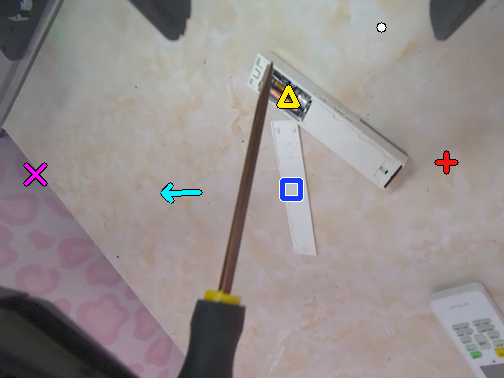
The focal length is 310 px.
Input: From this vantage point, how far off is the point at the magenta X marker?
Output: Relative to the camera, the point at the magenta X marker sits at a depth of 66.8 cm.
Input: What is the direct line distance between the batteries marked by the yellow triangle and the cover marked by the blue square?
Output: Measured in 3D, the distance from the batteries marked by the yellow triangle to the cover marked by the blue square is 10.1 cm.
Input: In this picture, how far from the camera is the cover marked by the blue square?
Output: The depth of the cover marked by the blue square is 33.6 cm.
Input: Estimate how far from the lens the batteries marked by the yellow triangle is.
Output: The batteries marked by the yellow triangle lies at roughly 27.0 cm from the camera.
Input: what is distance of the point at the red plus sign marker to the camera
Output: The range from the camera to the point at the red plus sign marker is 23.9 cm.
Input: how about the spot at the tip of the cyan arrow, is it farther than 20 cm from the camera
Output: Yes
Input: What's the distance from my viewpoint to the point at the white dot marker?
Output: The range from the camera to the point at the white dot marker is 22.8 cm.
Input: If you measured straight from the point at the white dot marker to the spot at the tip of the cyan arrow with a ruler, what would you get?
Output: The vector from the point at the white dot marker to the spot at the tip of the cyan arrow has a length of 33.7 cm.
